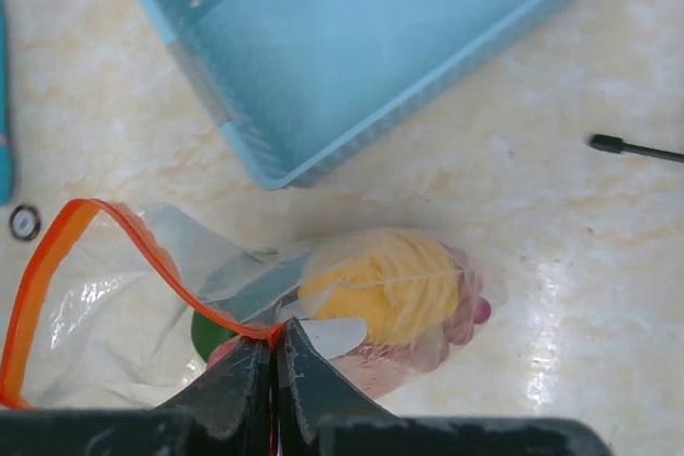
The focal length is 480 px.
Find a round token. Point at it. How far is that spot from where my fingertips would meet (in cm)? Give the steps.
Where the fingertips would meet: pixel (275, 317), depth ≈ 14.9 cm
Round token: pixel (24, 218), depth ≈ 49.7 cm
Ahead = object depth - fingertip depth = 49.7 - 14.9 = 34.8 cm
Right of the fingertips ≈ -27.4 cm
Down from the fingertips ≈ -5.6 cm
Straight-line distance = √(ahead² + right² + down²) = √(34.8² + (-27.4)² + (-5.6)²) = 44.6 cm
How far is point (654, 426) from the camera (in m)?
0.35
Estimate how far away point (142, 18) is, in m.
0.46
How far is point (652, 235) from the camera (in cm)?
34.8
